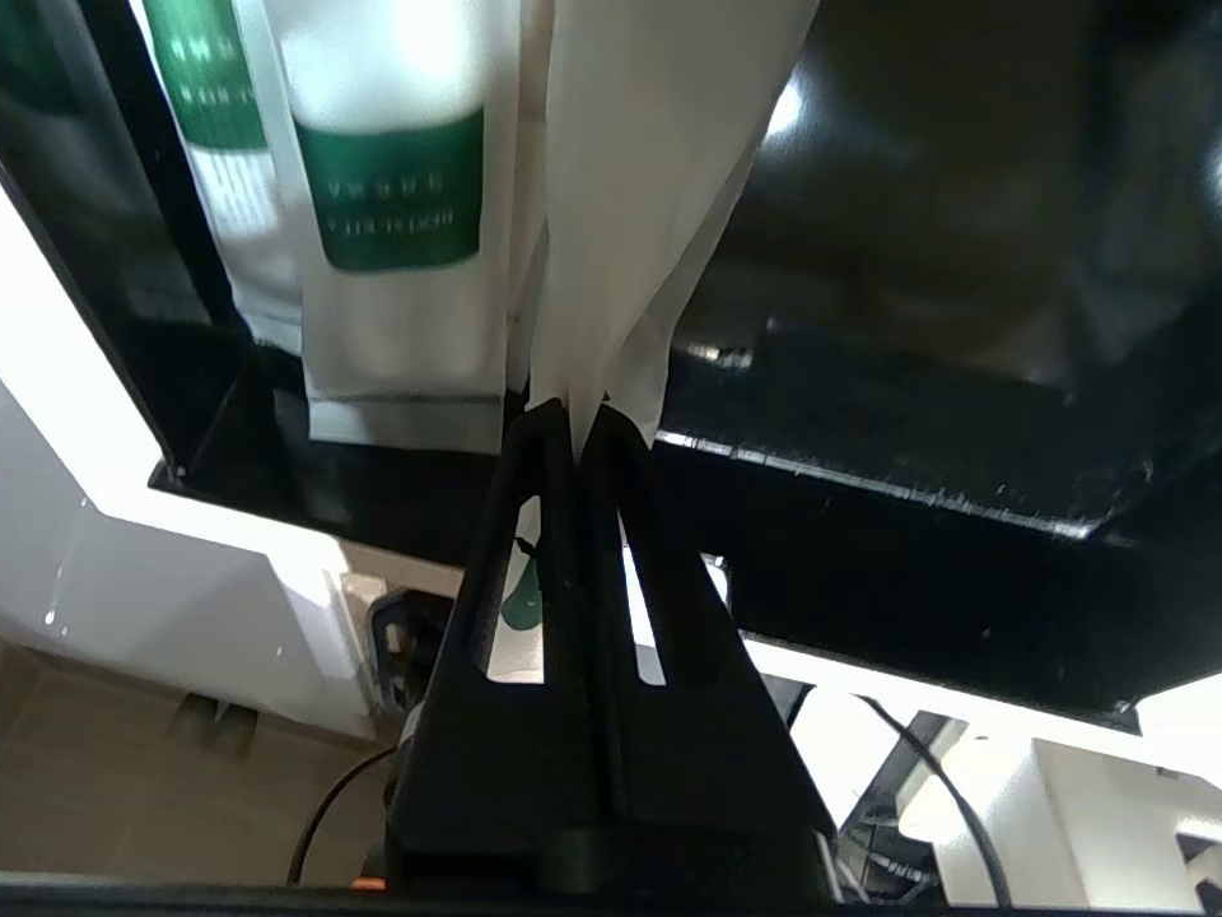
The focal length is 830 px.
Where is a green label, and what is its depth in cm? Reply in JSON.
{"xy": [396, 180], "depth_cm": 11.7}
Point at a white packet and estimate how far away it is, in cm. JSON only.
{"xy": [385, 74], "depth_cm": 10.4}
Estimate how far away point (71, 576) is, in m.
1.173
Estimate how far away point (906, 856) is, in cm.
48.7
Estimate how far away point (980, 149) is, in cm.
12.2
